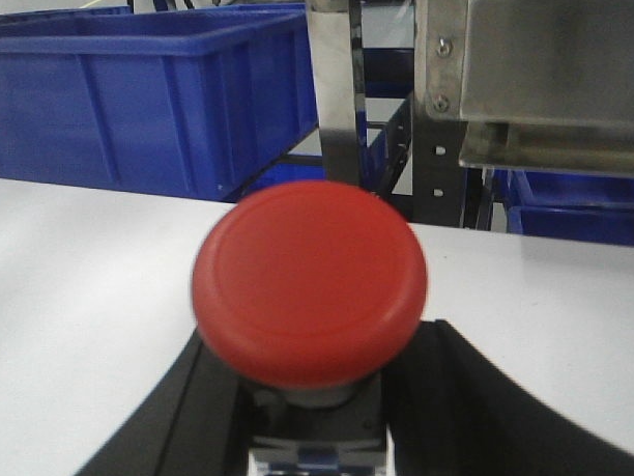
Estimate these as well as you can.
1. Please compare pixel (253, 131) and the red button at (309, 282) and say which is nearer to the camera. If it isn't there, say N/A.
the red button at (309, 282)
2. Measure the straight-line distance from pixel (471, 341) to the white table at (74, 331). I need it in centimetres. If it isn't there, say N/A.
Estimated: 26.7 cm.
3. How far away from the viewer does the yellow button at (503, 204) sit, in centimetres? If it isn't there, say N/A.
N/A
